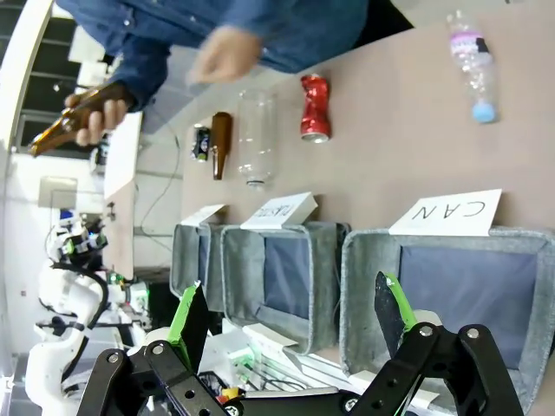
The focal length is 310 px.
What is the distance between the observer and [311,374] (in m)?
0.78

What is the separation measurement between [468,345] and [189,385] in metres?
0.09

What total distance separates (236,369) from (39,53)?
6.37 m

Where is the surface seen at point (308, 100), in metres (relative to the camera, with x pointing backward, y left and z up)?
(-0.586, -0.060, 0.219)

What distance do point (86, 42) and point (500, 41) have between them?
19.170 feet

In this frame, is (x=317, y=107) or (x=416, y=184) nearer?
(x=416, y=184)

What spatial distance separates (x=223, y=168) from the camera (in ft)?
2.96

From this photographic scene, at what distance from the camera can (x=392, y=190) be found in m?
0.48

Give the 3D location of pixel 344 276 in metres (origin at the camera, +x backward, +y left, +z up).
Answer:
(-0.425, -0.092, -0.085)

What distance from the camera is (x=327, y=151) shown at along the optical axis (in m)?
0.60

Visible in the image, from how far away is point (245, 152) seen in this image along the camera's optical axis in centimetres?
76.9

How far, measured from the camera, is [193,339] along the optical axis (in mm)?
124

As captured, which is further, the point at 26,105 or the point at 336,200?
the point at 26,105

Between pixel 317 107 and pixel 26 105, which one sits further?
pixel 26 105

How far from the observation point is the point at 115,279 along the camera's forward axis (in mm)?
2149

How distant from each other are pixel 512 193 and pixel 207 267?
0.64 metres

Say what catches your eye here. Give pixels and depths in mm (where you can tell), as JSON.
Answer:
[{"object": "dented red can", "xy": [314, 107], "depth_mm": 574}, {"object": "grey basket", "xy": [368, 277]}, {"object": "dark can", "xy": [201, 143], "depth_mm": 968}]

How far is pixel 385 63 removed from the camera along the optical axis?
1.618ft
